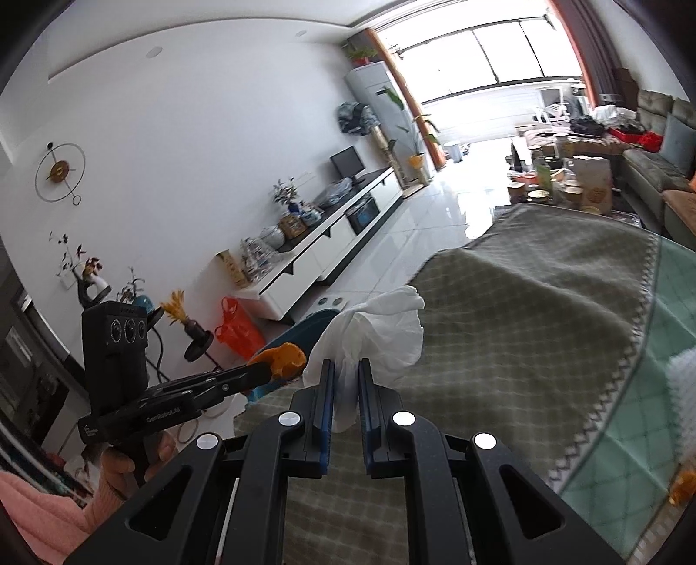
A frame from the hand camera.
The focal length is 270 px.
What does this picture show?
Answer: A gripper's dark jaws hold a crumpled white tissue over a checked cloth in a bright living room, with a second handheld gripper at the left.
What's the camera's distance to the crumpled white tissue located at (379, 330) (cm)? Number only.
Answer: 11.7
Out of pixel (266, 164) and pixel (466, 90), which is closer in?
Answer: pixel (266, 164)
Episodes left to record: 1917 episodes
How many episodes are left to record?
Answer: 1917 episodes
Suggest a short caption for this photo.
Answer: Two grippers at work in a living room
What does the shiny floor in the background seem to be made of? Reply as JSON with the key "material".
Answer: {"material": "glossy tile"}
